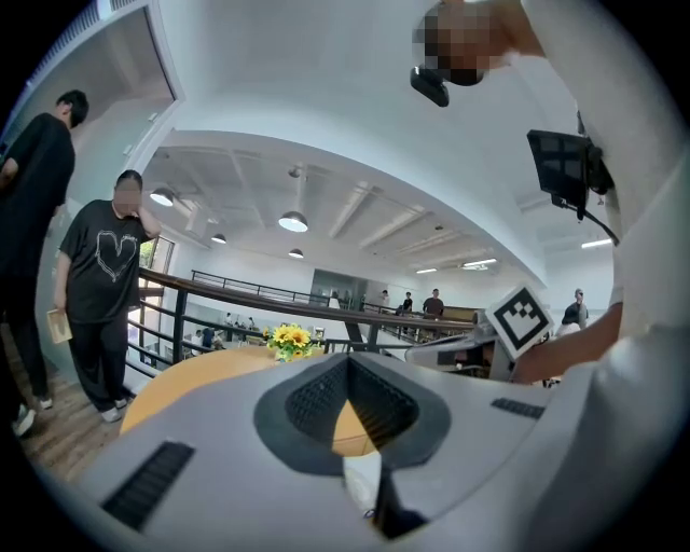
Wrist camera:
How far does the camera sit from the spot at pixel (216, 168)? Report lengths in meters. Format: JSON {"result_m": 2.62}
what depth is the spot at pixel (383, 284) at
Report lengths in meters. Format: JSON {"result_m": 6.02}
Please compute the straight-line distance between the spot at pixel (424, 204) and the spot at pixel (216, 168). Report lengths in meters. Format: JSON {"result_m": 4.12}
